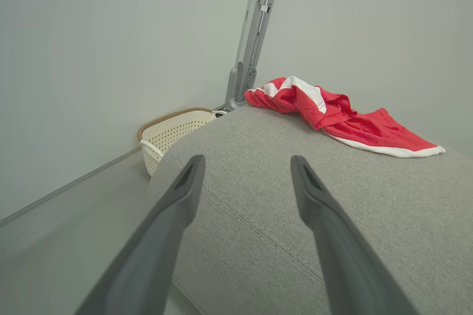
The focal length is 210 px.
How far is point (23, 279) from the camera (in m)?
0.36
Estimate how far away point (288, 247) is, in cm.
21.7
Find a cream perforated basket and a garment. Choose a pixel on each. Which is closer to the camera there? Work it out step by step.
Cream perforated basket: pixel (164, 130), depth ~ 65.8 cm
Garment: pixel (370, 131), depth ~ 37.3 cm
Depths: 37.3 < 65.8
Answer: garment
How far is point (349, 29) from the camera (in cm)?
74.1
